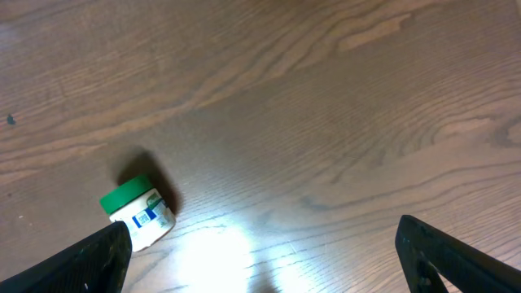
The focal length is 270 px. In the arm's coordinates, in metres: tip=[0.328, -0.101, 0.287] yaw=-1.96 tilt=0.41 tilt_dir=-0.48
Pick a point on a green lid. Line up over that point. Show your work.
Green lid: pixel (136, 186)
Spot straight below the gripper: (251, 164)
Gap right in the image ≈ -0.148 m
Gap up in the image ≈ -0.024 m
Image right, in the arm's axes = (cos(yaw), sin(yaw)) = (cos(-1.96), sin(-1.96)) = (-0.379, -0.925)
Image up, in the arm's axes = (-sin(yaw), cos(yaw)) = (0.925, -0.379)
Move = gap right * image right + gap up * image up = -0.148 * (-0.379, -0.925) + (-0.024) * (0.925, -0.379) = (0.034, 0.146) m
Goal = tip + move = (0.328, -0.101) + (0.034, 0.146) = (0.362, 0.045) m
Length of the move = sqrt(0.034^2 + 0.146^2) = 0.150 m
Lined up before moving (within 0.02 m)? 0.150 >= 0.02, so no
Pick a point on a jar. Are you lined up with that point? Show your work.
Jar: pixel (134, 206)
Spot straight below the gripper: (251, 164)
Gap right in the image ≈ -0.142 m
Gap up in the image ≈ -0.045 m
Image right, in the arm's axes = (cos(yaw), sin(yaw)) = (cos(-1.96), sin(-1.96)) = (-0.379, -0.925)
Image up, in the arm's axes = (-sin(yaw), cos(yaw)) = (0.925, -0.379)
Move = gap right * image right + gap up * image up = -0.142 * (-0.379, -0.925) + (-0.045) * (0.925, -0.379) = (0.012, 0.148) m
Goal = tip + move = (0.328, -0.101) + (0.012, 0.148) = (0.340, 0.047) m
Length of the move = sqrt(0.012^2 + 0.148^2) = 0.148 m
Lined up (within 0.02 m)? 0.148 >= 0.02, so no
